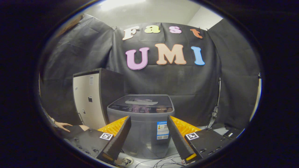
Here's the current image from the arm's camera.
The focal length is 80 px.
The depth at the point at (177, 60) is 29.9in.
The camera is separated from the grey top-loading washing machine near (142, 121) by 11.9in.
Relative to the camera, the point at (211, 69) is deeper than the point at (116, 99) by 8.3in.
From where the picture was taken, the point at (138, 93) is about 32.9in away.
The camera is separated from the tall cabinet near (89, 102) by 13.5in.
Seen from the camera, the point at (183, 50) lies at a depth of 29.3in.
Between the tall cabinet near (89, 102) and the grey top-loading washing machine near (142, 121), the distance is 13.4in.
